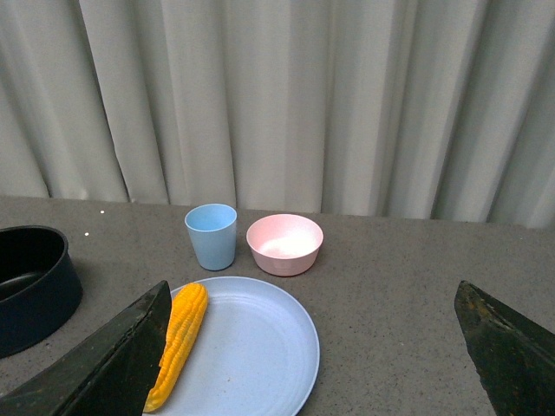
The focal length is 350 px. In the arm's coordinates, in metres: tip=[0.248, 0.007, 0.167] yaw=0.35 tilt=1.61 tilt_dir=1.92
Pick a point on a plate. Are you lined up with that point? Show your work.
Plate: at (253, 361)
Where the gripper would land if lowered vertically: below the image
Error right in the image: about -0.044 m
Error up in the image: about 0.189 m
Image right, in the arm's axes = (cos(yaw), sin(yaw)) = (cos(0.35), sin(0.35)) = (0.939, 0.343)
Image up, in the arm's axes = (-sin(yaw), cos(yaw)) = (-0.343, 0.939)
Move = error right * image right + error up * image up = -0.044 * (0.939, 0.343) + 0.189 * (-0.343, 0.939) = (-0.106, 0.162) m
Goal = tip + move = (0.248, 0.007) + (-0.106, 0.162) = (0.142, 0.169) m
Length of the move = sqrt((-0.106)^2 + 0.162^2) = 0.194 m
Lined up (within 0.02 m)? 0.194 >= 0.02, so no
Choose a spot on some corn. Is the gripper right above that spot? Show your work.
Corn: at (189, 303)
Where the gripper would land if lowered vertically: below the image
Error right in the image: about -0.122 m
Error up in the image: about 0.237 m
Image right, in the arm's axes = (cos(yaw), sin(yaw)) = (cos(0.35), sin(0.35)) = (0.939, 0.343)
Image up, in the arm's axes = (-sin(yaw), cos(yaw)) = (-0.343, 0.939)
Move = error right * image right + error up * image up = -0.122 * (0.939, 0.343) + 0.237 * (-0.343, 0.939) = (-0.196, 0.181) m
Goal = tip + move = (0.248, 0.007) + (-0.196, 0.181) = (0.052, 0.188) m
Length of the move = sqrt((-0.196)^2 + 0.181^2) = 0.267 m
Lined up (within 0.02 m)? 0.267 >= 0.02, so no
